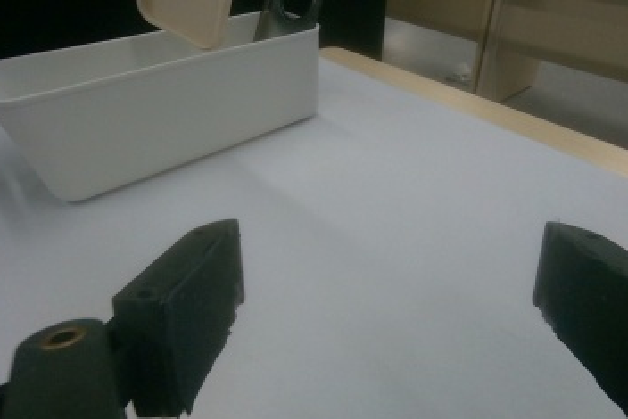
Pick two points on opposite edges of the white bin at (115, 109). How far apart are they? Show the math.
Physical span ≈ 25.6 cm
Edge pixels: (10, 135), (317, 79)
Apparent span = √((317 − 10)² + (135 − 79)²) = 312 px
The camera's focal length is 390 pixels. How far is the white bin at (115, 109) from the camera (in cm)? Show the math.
Depth = focal length × physical span / apparent span = 390 × 25.6 / 312 = 32.0 cm
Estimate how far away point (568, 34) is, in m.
1.477
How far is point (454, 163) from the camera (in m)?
0.365
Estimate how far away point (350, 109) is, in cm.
45.1
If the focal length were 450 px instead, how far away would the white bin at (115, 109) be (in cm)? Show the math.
Depth = focal length × physical span / apparent span = 450 × 25.6 / 312 = 36.9 cm
